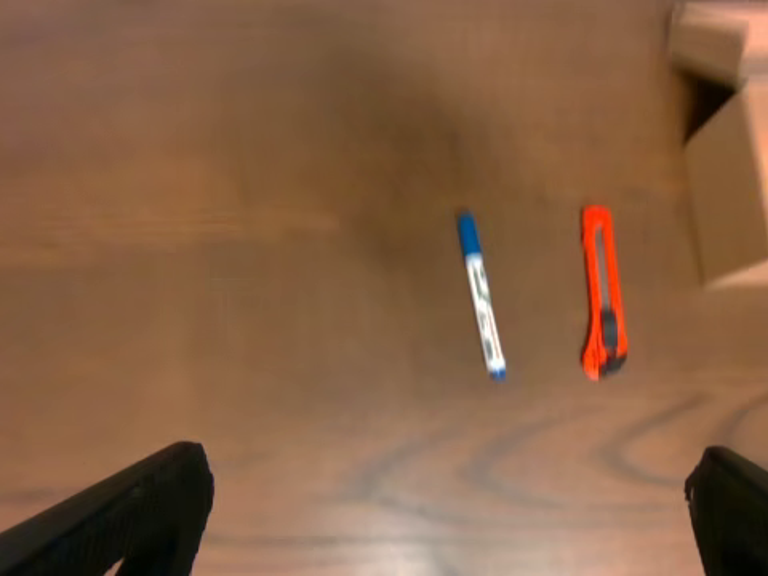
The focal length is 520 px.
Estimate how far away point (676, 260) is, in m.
0.455
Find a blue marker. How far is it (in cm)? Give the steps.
Position in the image: (468, 231)
Opposite edges: (463, 213), (499, 380)
Size in the image = sqrt((499 - 463)**2 + (380 - 213)**2) = 171 px
Physical size ~ 14.4 cm
Distance from the camera = focal length * physical size / size in the image = 520 * 14.4 / 171 = 43.8 cm
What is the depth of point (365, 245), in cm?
45.2
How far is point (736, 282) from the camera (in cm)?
44.3
